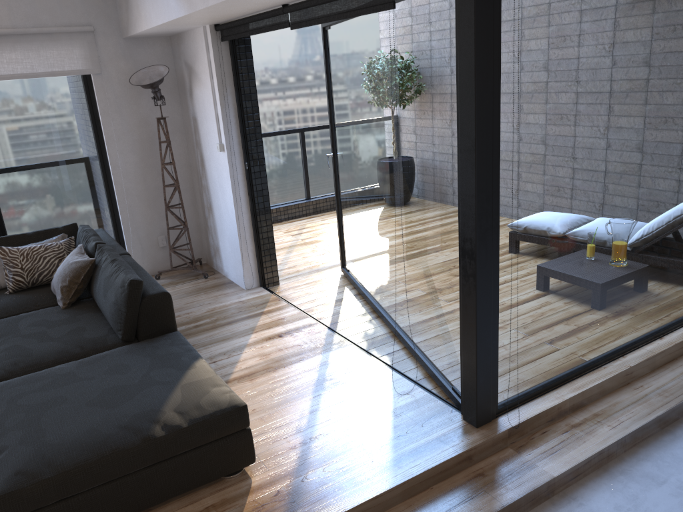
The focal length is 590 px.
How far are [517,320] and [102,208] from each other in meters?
3.83

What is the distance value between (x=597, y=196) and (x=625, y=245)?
410 mm

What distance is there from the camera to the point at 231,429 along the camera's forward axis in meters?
2.53

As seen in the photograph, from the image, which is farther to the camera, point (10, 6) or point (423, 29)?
point (10, 6)

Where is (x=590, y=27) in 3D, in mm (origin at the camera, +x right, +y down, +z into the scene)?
(1121, -1068, 2660)

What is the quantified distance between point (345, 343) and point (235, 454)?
4.47 ft

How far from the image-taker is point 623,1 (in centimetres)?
273

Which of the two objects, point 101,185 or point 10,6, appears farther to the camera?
point 101,185

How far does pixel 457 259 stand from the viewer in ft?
9.23

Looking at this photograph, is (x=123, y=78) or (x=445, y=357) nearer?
(x=445, y=357)

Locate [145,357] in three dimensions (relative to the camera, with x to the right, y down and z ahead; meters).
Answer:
(-0.99, 0.47, 3.00)

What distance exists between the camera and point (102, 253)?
383 cm

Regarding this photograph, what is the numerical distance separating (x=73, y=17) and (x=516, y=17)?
373cm

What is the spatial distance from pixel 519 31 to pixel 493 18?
0.63 feet

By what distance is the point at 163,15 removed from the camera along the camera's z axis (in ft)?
12.6

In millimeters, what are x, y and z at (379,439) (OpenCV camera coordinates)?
(183, 828, 2816)

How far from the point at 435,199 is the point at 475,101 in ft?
2.26

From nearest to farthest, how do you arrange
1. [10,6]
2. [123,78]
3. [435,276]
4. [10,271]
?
[435,276] → [10,271] → [10,6] → [123,78]

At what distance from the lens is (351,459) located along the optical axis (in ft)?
8.83

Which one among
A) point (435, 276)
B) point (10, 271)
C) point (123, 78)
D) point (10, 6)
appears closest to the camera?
point (435, 276)

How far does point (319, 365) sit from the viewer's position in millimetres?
3568

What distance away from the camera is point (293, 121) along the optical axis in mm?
41842

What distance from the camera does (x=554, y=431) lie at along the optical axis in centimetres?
294
